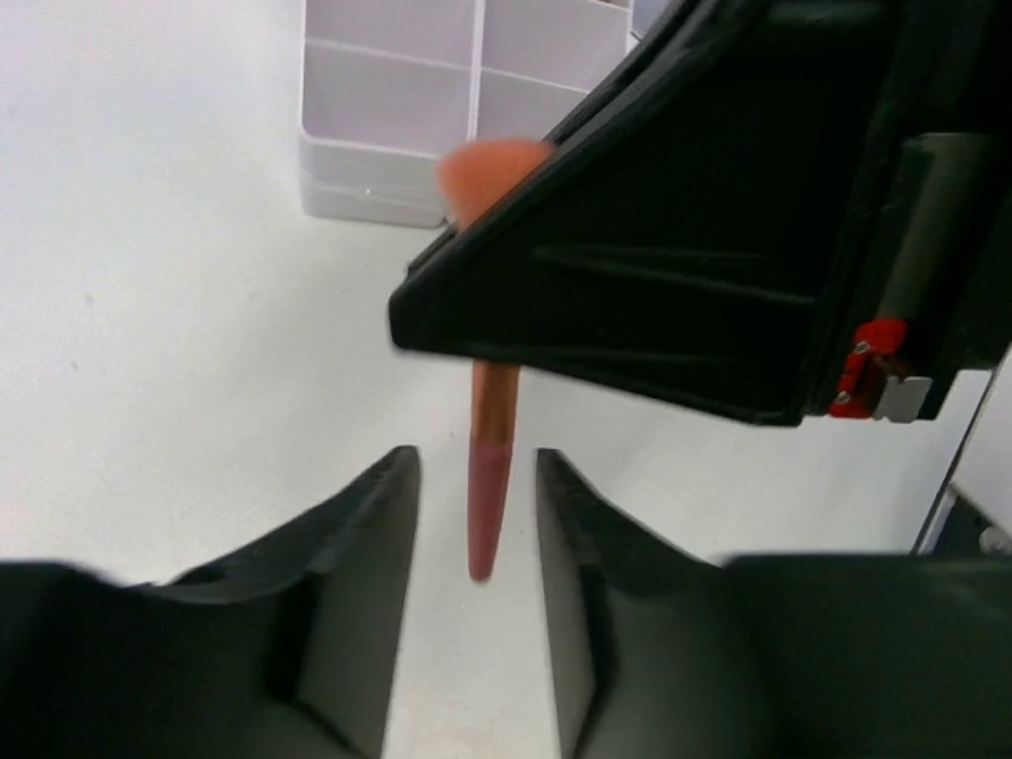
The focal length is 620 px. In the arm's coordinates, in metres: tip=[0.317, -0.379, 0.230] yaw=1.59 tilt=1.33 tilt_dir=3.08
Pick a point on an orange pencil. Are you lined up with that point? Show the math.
Orange pencil: pixel (479, 173)
Going straight down, the gripper lands at: (476, 460)
Offset right in the picture ~ -0.015 m
Offset up in the picture ~ 0.038 m
Picture right, in the arm's axes = (cos(yaw), sin(yaw)) = (cos(1.59), sin(1.59)) = (-0.019, 1.000)
Picture up, in the arm's axes = (-sin(yaw), cos(yaw)) = (-1.000, -0.019)
Move = offset right * picture right + offset up * picture up = -0.015 * (-0.019, 1.000) + 0.038 * (-1.000, -0.019) = (-0.038, -0.016) m
Target = tip + move = (0.317, -0.379) + (-0.038, -0.016) = (0.279, -0.395) m
Distance to move = sqrt((-0.038)**2 + (-0.016)**2) = 0.041 m
Lined up (within 0.02 m)? 0.041 >= 0.02, so no
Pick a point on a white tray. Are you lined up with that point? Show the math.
White tray: pixel (408, 79)
Going straight down, the gripper lands at: (476, 460)
Offset right in the picture ~ -0.015 m
Offset up in the picture ~ 0.260 m
Picture right, in the arm's axes = (cos(yaw), sin(yaw)) = (cos(1.59), sin(1.59)) = (-0.019, 1.000)
Picture up, in the arm's axes = (-sin(yaw), cos(yaw)) = (-1.000, -0.019)
Move = offset right * picture right + offset up * picture up = -0.015 * (-0.019, 1.000) + 0.260 * (-1.000, -0.019) = (-0.260, -0.020) m
Target = tip + move = (0.317, -0.379) + (-0.260, -0.020) = (0.057, -0.399) m
Distance to move = sqrt((-0.260)**2 + (-0.020)**2) = 0.261 m
Lined up (within 0.02 m)? 0.261 >= 0.02, so no
